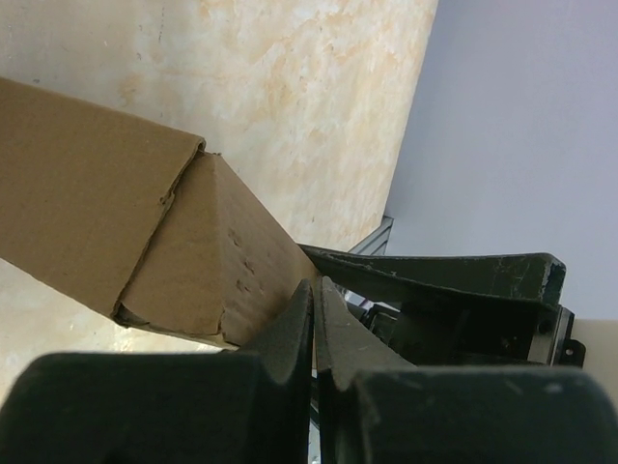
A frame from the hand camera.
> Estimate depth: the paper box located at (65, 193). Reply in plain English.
Along the camera's viewing axis, the paper box located at (65, 193) is 11.6 cm out.
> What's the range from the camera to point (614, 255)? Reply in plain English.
The estimated depth of point (614, 255) from the camera is 60.0 cm.
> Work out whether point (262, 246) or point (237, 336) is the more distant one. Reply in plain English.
Of point (262, 246) and point (237, 336), the one with the larger depth is point (262, 246).
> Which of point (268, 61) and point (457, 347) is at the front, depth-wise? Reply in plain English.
Looking at point (268, 61) and point (457, 347), what sits nearer the lens is point (457, 347).
